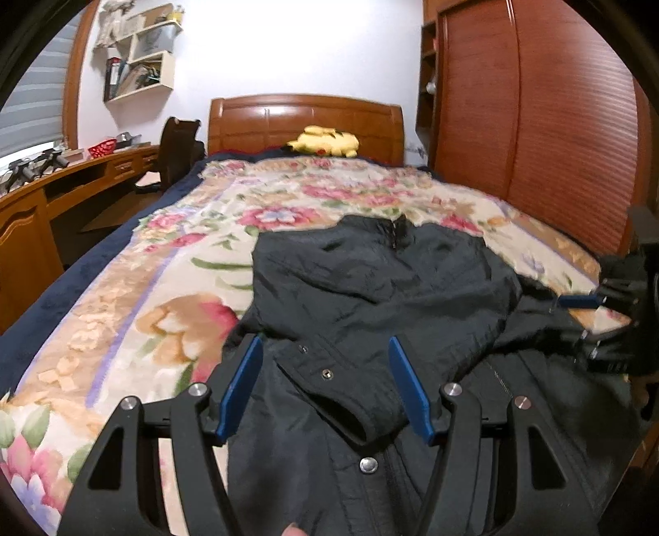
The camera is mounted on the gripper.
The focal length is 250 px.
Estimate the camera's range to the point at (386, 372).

Roughly 216 millimeters from the viewpoint.

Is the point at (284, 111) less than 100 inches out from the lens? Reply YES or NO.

YES

